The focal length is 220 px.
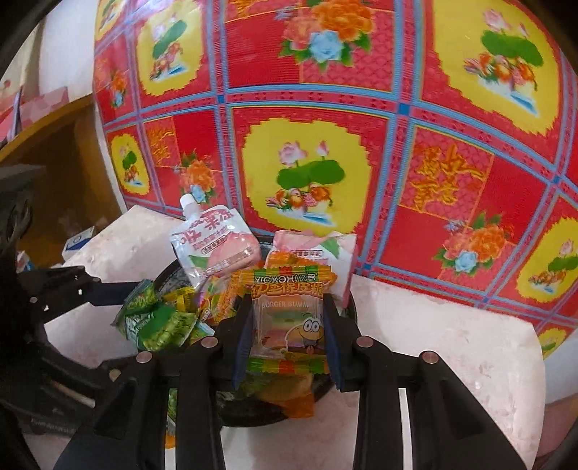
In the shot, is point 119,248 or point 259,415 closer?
point 259,415

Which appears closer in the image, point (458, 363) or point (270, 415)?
point (270, 415)

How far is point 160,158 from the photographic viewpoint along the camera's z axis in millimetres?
234

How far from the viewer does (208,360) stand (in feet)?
0.218

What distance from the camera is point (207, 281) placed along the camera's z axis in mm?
158

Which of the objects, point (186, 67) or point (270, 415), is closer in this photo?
point (270, 415)

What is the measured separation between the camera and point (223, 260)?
0.173 m

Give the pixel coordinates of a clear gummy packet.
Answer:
[285, 318]

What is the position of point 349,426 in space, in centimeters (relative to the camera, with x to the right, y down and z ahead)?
(3.9, 12.0, 10.4)

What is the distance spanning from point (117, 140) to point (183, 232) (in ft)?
0.800

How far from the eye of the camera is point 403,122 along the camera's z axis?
0.389 ft

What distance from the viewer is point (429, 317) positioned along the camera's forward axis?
6.44 inches

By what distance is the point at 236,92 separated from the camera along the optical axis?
0.492 ft

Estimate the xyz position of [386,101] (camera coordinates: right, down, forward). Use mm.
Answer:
(64, -93, 115)

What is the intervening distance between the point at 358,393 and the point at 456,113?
0.201 meters

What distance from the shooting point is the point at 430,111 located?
0.345ft

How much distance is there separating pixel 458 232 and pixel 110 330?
1.059ft

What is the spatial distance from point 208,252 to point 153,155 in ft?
0.575
